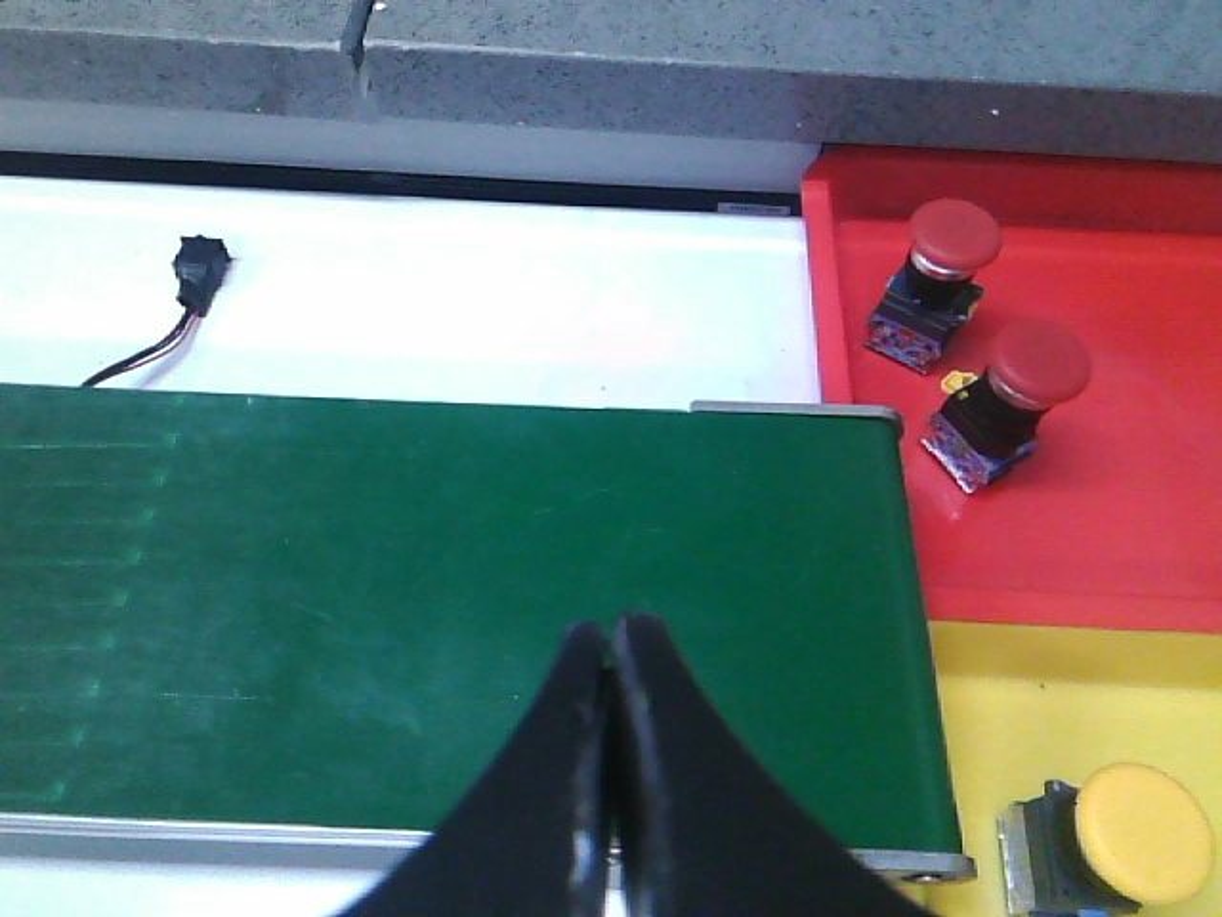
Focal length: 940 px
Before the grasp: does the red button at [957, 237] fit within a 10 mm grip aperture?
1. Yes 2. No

2. No

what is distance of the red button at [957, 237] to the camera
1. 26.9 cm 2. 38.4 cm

2. 38.4 cm

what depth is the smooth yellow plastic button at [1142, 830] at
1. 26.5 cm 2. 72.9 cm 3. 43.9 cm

1. 26.5 cm

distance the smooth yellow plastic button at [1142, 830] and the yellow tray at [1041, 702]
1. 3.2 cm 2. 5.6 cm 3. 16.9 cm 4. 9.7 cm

4. 9.7 cm

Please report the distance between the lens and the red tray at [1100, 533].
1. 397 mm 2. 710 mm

1. 397 mm

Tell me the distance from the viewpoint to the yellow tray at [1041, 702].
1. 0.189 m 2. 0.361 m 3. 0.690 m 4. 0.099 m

2. 0.361 m

